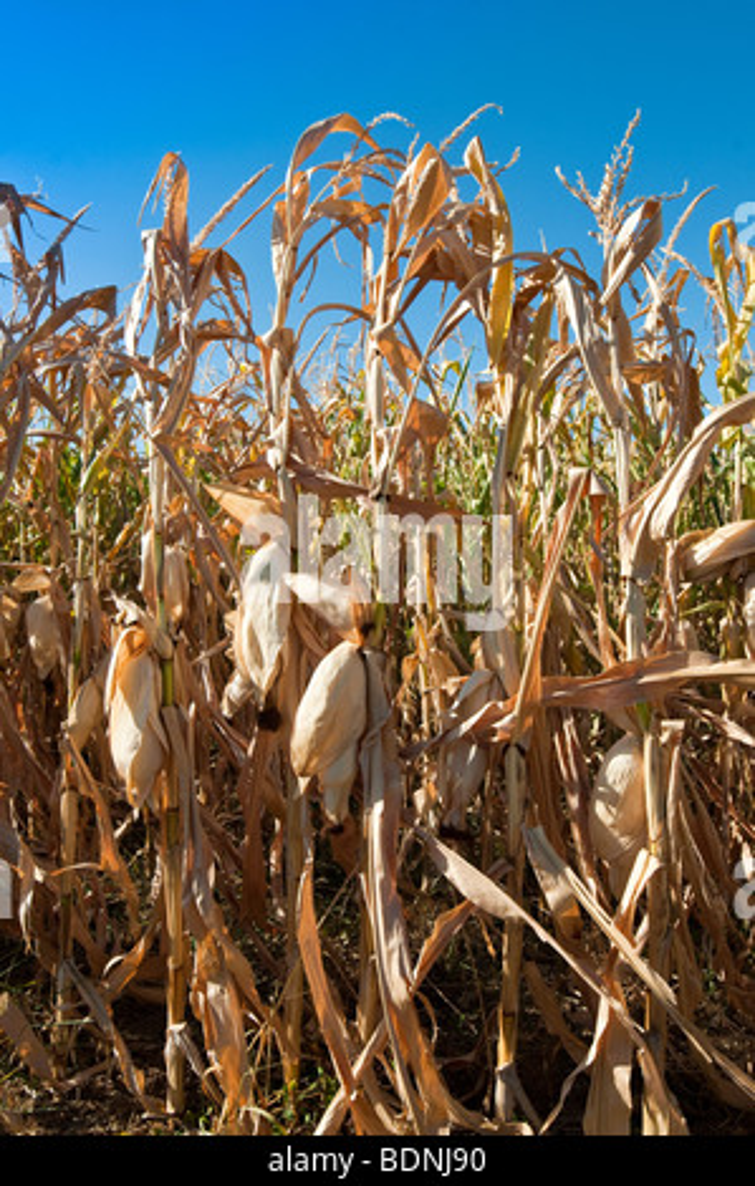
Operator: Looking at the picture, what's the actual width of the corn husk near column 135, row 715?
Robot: 0.07m
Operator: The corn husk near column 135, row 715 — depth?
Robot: 2.08m
